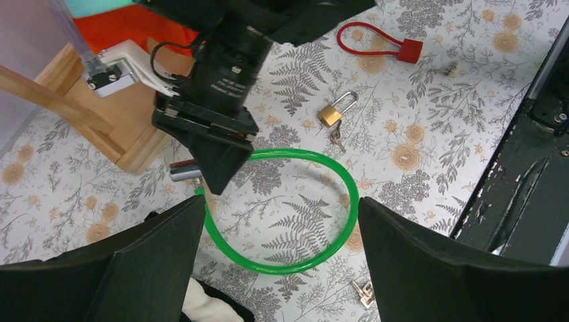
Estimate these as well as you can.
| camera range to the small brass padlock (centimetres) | 45.7 |
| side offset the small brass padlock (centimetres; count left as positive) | -7.0 |
